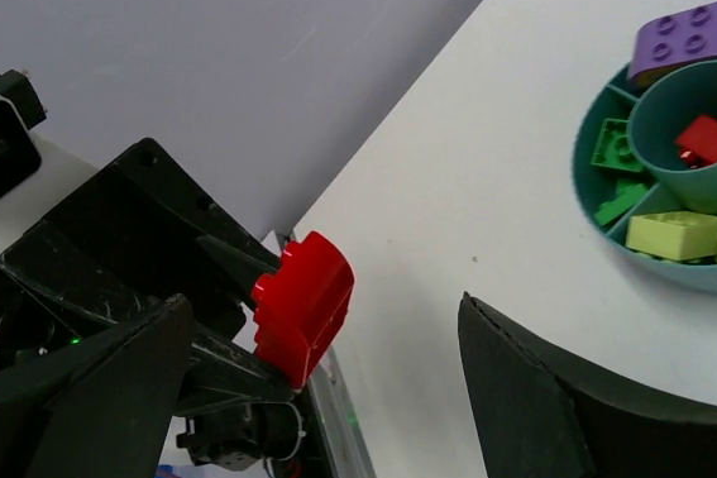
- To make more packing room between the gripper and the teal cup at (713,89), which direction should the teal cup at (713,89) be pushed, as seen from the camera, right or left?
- Right
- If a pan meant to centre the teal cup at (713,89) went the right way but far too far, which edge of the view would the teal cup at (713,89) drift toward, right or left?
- Left
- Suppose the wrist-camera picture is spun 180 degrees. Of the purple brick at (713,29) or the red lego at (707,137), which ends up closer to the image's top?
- The red lego
